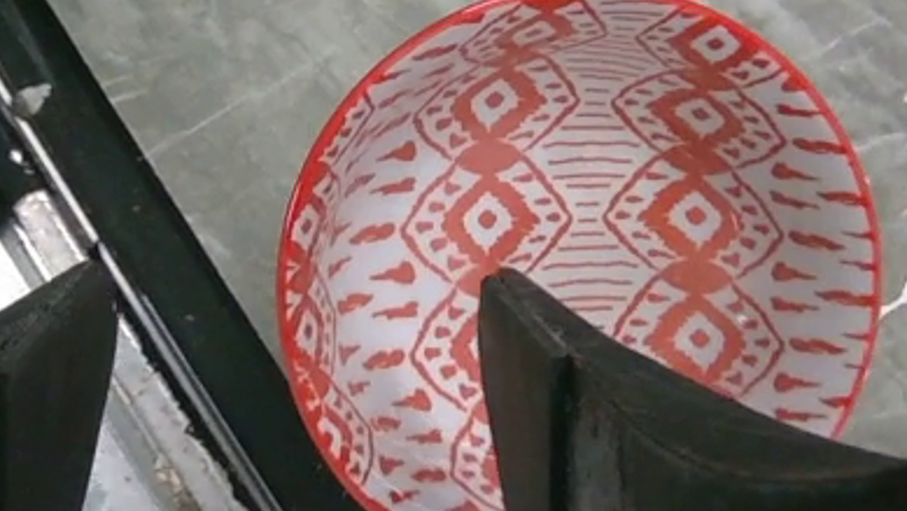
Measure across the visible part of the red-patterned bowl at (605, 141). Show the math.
True size: about 11.6 cm
Edges: (292, 383), (844, 133)
Size in the image = sqrt((844 - 292)^2 + (383 - 133)^2) = 606 px
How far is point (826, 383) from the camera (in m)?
0.184
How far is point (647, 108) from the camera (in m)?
0.205
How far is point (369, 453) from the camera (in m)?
0.184
